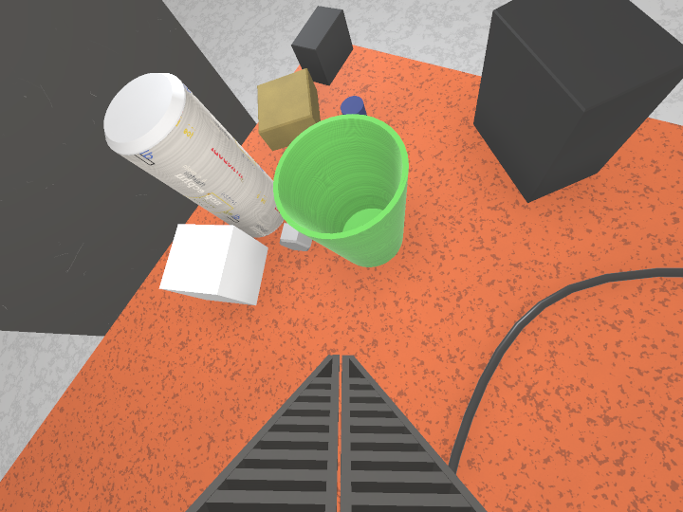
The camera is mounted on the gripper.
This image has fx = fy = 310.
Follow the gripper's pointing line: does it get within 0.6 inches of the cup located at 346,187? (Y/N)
N
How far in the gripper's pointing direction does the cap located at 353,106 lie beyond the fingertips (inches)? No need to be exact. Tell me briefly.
8 inches or so.
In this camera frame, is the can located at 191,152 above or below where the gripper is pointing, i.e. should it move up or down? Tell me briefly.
Go up to aim at the can located at 191,152.
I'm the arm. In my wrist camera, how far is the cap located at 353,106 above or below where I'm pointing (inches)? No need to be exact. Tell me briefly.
It's 3 inches up.
